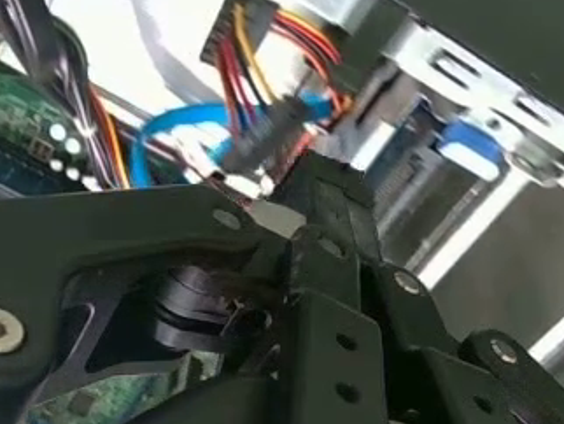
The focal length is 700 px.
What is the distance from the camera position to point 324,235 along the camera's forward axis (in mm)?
121

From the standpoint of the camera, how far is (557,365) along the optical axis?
0.698 ft

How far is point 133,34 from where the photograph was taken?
346mm

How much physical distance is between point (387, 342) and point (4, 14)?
0.182 meters

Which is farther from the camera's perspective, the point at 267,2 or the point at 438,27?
the point at 267,2

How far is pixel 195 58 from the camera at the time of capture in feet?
1.149

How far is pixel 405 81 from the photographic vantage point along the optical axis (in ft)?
0.698

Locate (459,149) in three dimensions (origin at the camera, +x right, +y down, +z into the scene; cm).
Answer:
(4.8, -1.7, 18.8)

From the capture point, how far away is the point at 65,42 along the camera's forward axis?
274mm

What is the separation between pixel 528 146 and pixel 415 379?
0.384 feet

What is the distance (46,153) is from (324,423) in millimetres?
309

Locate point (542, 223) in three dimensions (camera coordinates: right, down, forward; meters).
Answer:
(0.107, 0.005, 0.285)

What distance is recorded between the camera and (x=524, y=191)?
315mm

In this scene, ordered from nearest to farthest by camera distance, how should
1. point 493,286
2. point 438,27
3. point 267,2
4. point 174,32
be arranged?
point 438,27 < point 267,2 < point 493,286 < point 174,32

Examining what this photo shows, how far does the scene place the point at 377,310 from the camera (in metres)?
0.119

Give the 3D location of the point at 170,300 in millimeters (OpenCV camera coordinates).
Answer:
(-17, 14, 107)

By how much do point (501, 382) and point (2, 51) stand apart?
1.015 ft

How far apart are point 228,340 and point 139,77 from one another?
0.271 metres

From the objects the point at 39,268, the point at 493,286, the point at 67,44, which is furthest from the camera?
the point at 493,286

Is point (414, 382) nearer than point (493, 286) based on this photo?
Yes

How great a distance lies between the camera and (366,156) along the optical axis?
0.680 ft
